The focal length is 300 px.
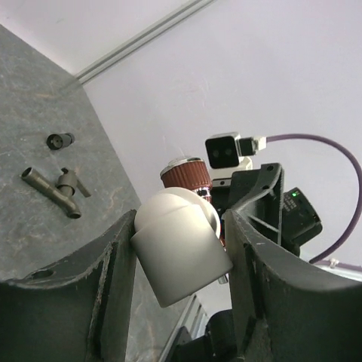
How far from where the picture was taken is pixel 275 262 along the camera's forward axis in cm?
8.4

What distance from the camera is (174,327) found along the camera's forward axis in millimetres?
613

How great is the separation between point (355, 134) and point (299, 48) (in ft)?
0.92

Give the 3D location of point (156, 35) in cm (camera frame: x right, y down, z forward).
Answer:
(-7.3, -43.4, 88.2)

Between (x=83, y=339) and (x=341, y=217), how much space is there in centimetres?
83.9

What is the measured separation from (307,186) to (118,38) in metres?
0.68

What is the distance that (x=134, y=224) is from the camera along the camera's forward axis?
13.3 centimetres

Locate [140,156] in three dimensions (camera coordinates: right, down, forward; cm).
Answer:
(-12.1, -7.4, 87.7)

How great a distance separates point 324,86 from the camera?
0.79 metres

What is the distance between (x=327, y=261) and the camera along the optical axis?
47.9 cm

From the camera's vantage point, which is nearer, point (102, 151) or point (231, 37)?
point (102, 151)

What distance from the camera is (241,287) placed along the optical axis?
105mm

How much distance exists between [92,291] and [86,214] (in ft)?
1.56

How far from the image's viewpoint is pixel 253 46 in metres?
0.83

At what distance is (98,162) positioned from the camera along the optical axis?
0.70 metres

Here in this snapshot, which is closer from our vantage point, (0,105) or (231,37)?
(0,105)

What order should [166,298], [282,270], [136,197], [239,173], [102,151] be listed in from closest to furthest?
[282,270], [166,298], [239,173], [102,151], [136,197]

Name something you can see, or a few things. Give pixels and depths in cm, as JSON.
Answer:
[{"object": "tiny green light", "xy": [293, 194], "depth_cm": 37.5}]
